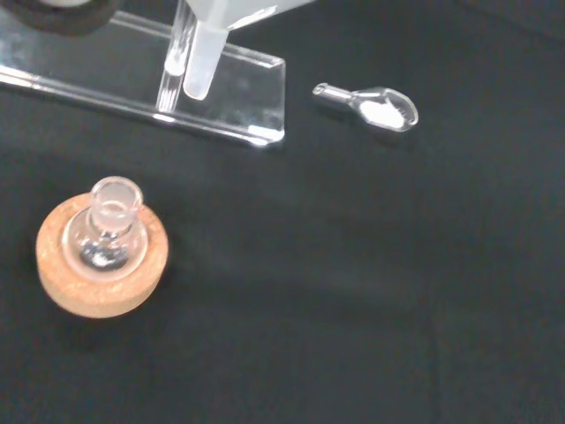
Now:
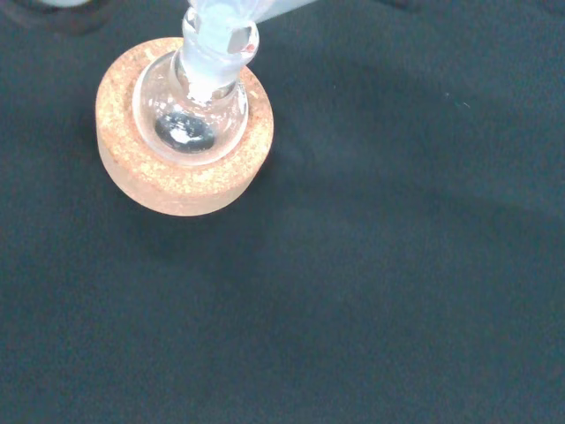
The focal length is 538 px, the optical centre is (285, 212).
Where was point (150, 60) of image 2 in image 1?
[75, 211]
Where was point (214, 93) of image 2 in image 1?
[116, 233]
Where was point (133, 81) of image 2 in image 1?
[63, 226]
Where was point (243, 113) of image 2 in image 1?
[143, 242]
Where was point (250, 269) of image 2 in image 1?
[153, 353]
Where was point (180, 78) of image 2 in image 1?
[93, 225]
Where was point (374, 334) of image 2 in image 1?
[249, 395]
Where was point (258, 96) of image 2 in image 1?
[156, 228]
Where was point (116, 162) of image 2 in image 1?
[51, 283]
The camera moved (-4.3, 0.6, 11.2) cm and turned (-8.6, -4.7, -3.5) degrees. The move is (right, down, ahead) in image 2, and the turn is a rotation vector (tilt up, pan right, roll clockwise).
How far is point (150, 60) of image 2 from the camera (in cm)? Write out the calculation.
Match in image 1: (75, 211)
Lens distortion: small
With the camera's turn undone = (75, 211) rotated by (8.6, 4.7, 3.5) degrees = (125, 119)
Disparity in y = 119 − 60 = 59 px
Pixels from centre = 119 − 212 = -93 px
Depth = (focal length × move down − pixels from centre × move ahead) / disparity = (538 × 0.6 − (-93) × 11.2) / 59 = (322.8 − (-1041.6)) / 59 = 1364.4 / 59 = 23.1 cm
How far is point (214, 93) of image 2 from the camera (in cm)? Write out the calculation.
Match in image 1: (116, 233)
Lens distortion: small
With the camera's turn undone = (116, 233) rotated by (8.6, 4.7, 3.5) degrees = (164, 144)
Disparity in y = 144 − 93 = 51 px
Pixels from centre = 144 − 212 = -68 px
Depth = (focal length × move down − pixels from centre × move ahead) / disparity = (538 × 0.6 − (-68) × 11.2) / 51 = (322.8 − (-761.6)) / 51 = 1084.4 / 51 = 21.3 cm
